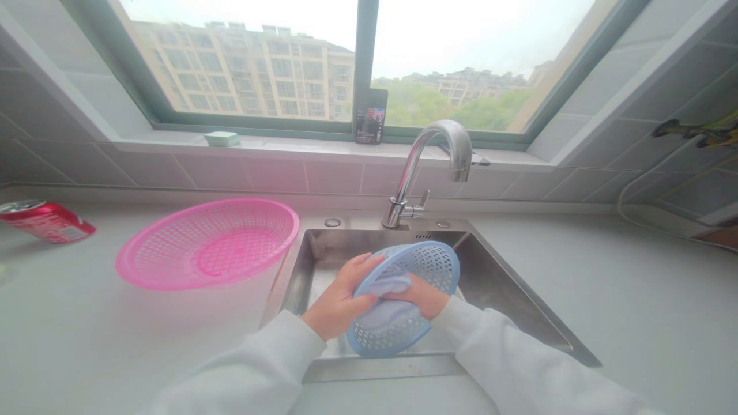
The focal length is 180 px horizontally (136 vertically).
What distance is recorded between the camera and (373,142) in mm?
518

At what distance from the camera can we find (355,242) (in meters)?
0.809

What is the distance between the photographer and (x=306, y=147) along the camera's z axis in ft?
1.556

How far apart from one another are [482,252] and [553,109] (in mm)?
562

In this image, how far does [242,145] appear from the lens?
461 mm

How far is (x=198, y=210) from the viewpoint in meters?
0.400

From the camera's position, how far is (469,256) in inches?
20.03

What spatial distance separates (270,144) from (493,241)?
30.59 inches

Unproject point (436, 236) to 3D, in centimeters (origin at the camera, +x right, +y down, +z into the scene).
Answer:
(39.5, 20.0, 95.2)

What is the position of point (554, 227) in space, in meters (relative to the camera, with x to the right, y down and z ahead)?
(0.613, 0.083, 0.579)

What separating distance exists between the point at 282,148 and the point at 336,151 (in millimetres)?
132

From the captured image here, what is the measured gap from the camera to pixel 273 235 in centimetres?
44.8

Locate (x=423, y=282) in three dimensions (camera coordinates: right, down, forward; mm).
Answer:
(99, 156, 288)

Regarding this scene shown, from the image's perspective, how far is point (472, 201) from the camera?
1.962 feet

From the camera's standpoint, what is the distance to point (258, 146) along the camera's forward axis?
458 millimetres

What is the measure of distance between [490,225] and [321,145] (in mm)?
628
